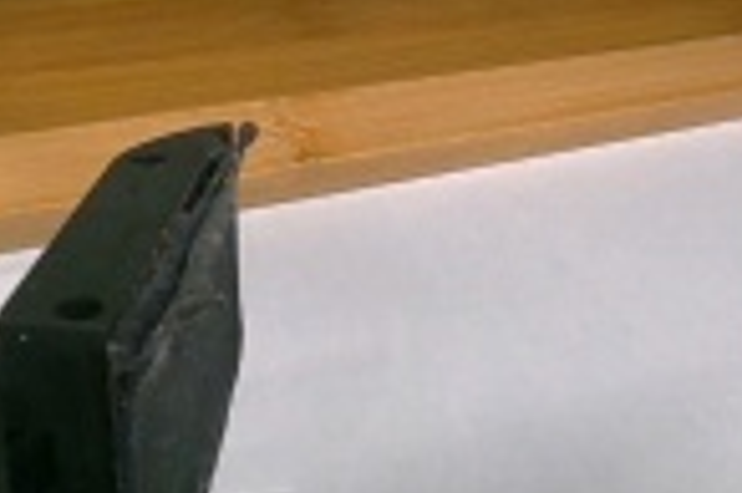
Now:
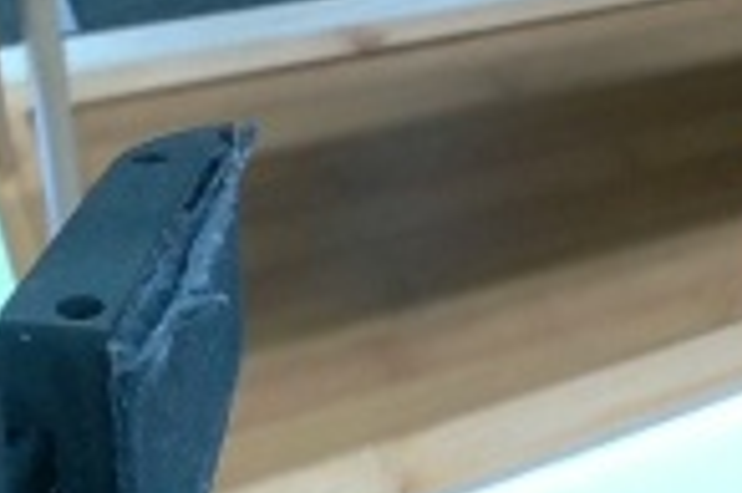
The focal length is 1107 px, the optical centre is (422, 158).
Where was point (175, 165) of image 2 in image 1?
on the gripper
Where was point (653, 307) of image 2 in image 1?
[648, 5]
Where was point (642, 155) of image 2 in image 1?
out of view
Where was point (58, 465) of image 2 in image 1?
on the gripper
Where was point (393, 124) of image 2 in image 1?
out of view
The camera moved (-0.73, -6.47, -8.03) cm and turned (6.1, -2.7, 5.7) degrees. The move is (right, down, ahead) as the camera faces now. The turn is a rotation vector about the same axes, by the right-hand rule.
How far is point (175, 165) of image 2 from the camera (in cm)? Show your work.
Same point in image 1: it moves with the camera, so can't triangulate
Depth by eye ≈ 9.5 cm
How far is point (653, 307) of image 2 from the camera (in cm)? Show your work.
Same point in image 1: (648, 5)
Lens distortion: small
With the camera's turn undone = (648, 5) rotated by (-6.1, 2.7, -5.7) degrees = (690, 98)
Parallax in y = 98 - 307 = -209 px
Pixels from centre = 98 - 158 = -60 px
Depth = (focal length * move down - pixels from centre * move ahead) / parallax = (1107 * (-6.47) - (-60) * (-8.03)) / (-209) = (-7162.29 - 481.8) / (-209) = -7644.09 / (-209) = 36.6 cm
